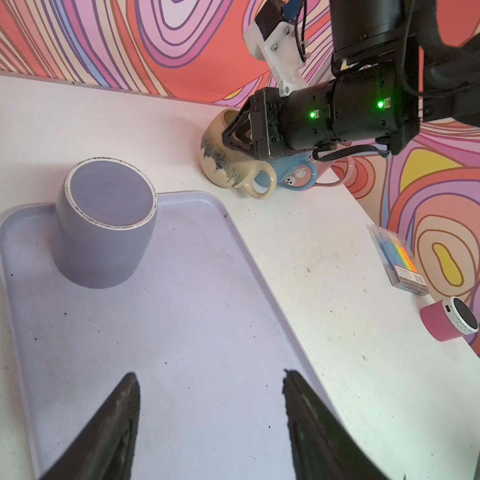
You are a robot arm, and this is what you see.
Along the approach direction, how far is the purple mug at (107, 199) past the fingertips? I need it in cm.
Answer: 14.9 centimetres ahead.
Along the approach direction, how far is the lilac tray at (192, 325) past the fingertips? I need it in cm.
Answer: 15.6 centimetres ahead.
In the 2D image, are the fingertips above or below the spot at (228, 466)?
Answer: In the 2D image, the fingertips are above the spot at (228, 466).
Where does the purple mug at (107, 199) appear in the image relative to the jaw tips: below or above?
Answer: In the image, the purple mug at (107, 199) is above the jaw tips.
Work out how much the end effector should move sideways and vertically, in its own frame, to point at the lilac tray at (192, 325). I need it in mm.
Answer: Shift 19 millimetres left and 122 millimetres down.
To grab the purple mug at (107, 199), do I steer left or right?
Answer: Hmm, left.
